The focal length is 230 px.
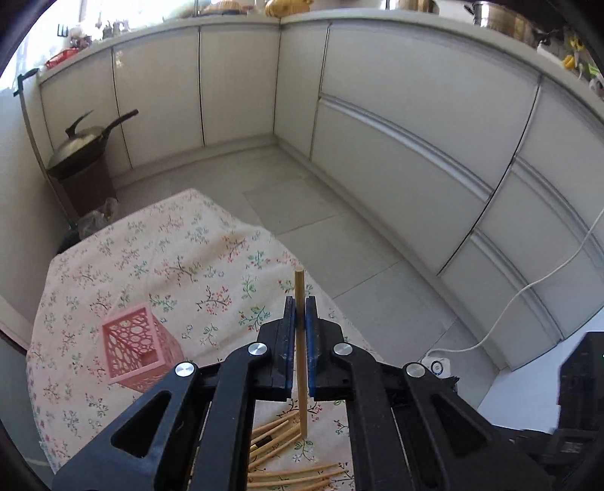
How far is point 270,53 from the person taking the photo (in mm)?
844

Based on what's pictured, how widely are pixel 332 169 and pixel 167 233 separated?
2.309 ft

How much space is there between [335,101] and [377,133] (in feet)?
0.762

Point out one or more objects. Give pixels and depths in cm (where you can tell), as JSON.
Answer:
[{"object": "basket", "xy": [137, 347], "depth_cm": 22.8}, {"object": "single chopstick", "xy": [299, 339]}]

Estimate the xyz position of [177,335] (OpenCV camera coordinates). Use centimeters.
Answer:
(-17.7, 12.7, 28.2)

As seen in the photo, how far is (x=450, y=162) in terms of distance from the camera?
46.7 cm

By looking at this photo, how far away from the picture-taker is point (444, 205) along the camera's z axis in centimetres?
53.3

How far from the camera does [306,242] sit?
31.20 inches

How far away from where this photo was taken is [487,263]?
458 mm

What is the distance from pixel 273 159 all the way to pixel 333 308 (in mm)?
1017

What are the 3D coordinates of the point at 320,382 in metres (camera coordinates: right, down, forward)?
(0.006, 0.041, 0.062)

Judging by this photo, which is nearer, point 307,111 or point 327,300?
point 327,300

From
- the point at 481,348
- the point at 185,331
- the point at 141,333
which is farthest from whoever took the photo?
the point at 481,348

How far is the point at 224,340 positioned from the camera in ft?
0.937

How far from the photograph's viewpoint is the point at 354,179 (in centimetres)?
82.0

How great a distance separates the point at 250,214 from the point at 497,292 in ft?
2.828

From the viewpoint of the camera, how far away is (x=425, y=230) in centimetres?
62.1

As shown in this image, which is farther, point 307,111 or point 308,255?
point 307,111
